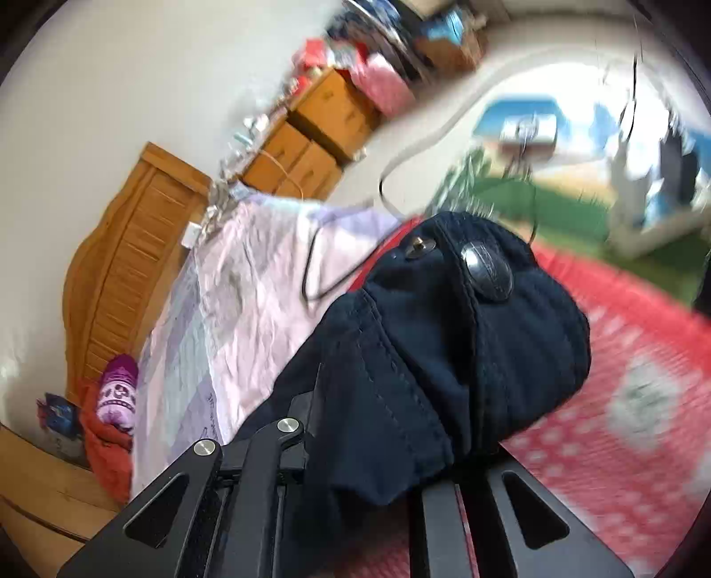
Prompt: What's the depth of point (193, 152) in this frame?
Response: 121.9 centimetres

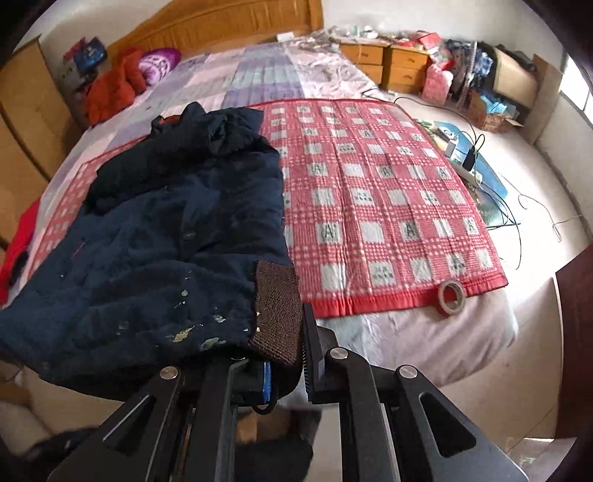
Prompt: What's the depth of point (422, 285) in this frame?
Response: 31.2 centimetres

